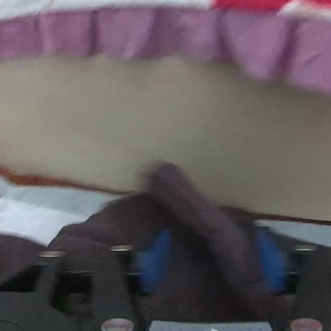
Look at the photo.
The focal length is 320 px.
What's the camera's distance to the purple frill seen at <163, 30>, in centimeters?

28.0 centimeters

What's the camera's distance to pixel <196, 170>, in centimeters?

37.1 centimeters

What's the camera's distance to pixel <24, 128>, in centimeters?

38.2 centimeters

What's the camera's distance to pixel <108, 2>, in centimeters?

27.6 centimeters

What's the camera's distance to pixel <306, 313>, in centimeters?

6.2 centimeters

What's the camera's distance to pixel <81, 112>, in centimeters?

35.5 centimeters

